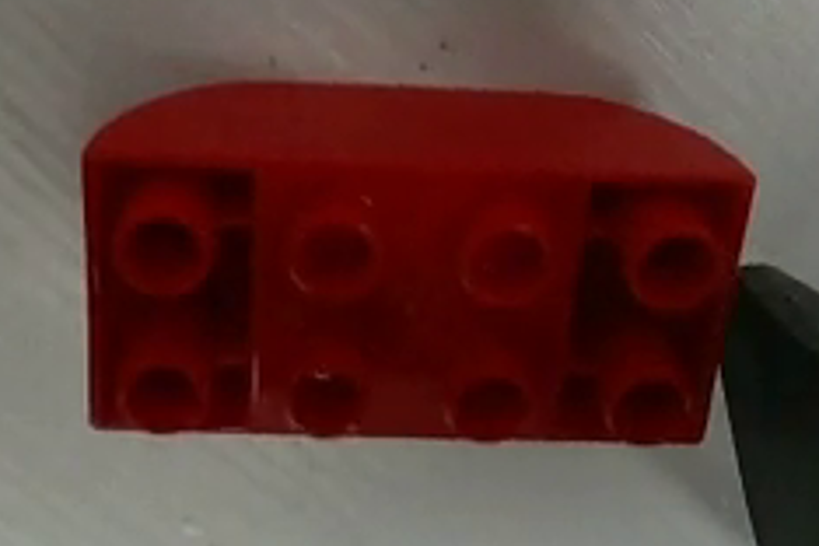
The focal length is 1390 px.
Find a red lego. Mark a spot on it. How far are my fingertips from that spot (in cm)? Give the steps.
Where the fingertips would meet: at (318, 301), depth ~ 14.9 cm
Red lego: at (327, 260), depth ~ 12.7 cm
Ahead = object depth - fingertip depth = 12.7 - 14.9 = -2.2 cm
Right of the fingertips ~ 0.2 cm
Down from the fingertips ~ -0.7 cm
Distance = sqrt(ahead**2 + right**2 + down**2) = sqrt((-2.2)**2 + 0.2**2 + (-0.7)**2) = 2.3 cm
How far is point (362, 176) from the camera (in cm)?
12.5
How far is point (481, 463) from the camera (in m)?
0.168
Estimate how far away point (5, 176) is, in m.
0.148
